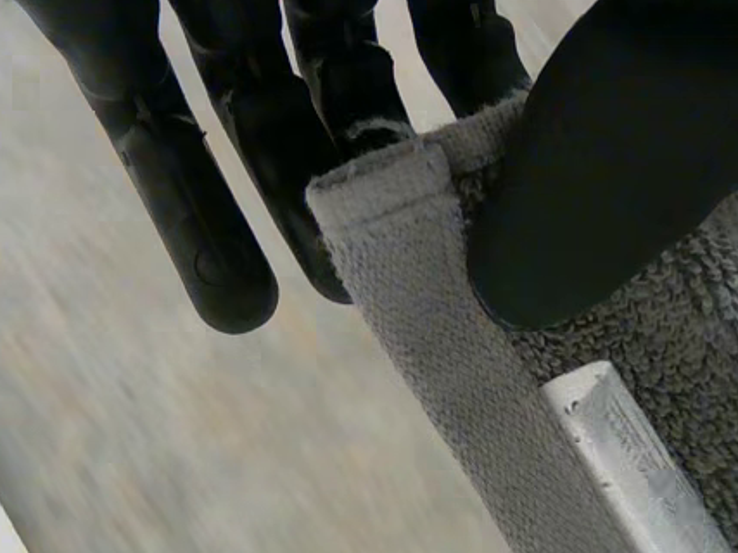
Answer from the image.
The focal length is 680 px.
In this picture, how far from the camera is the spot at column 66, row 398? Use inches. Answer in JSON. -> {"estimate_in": 22}
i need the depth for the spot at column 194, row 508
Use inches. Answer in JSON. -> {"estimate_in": 21}
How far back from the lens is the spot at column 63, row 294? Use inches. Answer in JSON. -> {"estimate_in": 22}
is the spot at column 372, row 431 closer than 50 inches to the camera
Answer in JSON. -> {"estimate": true}
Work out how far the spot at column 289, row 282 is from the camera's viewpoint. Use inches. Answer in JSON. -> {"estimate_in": 22}
